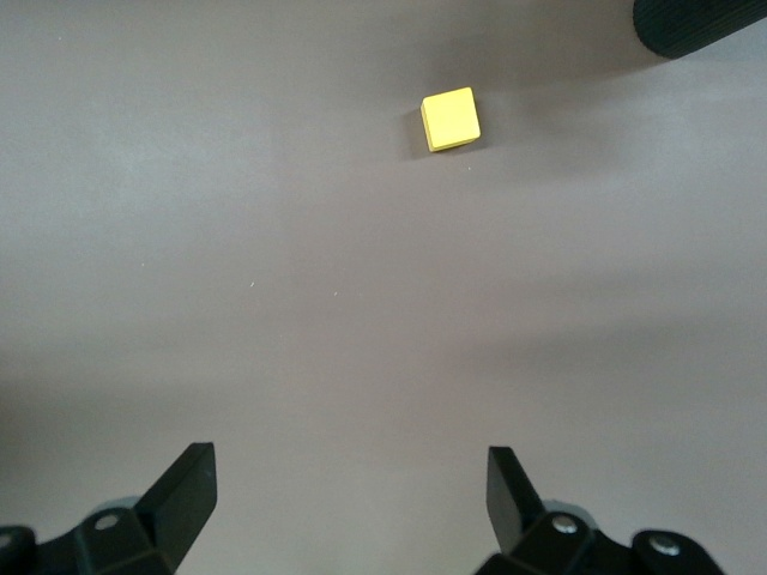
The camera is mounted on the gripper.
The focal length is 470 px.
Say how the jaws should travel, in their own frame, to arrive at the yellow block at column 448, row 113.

Right by 7.6 cm, then up by 19.9 cm, then forward by 31.9 cm

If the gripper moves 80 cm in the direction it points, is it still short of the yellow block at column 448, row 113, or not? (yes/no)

No

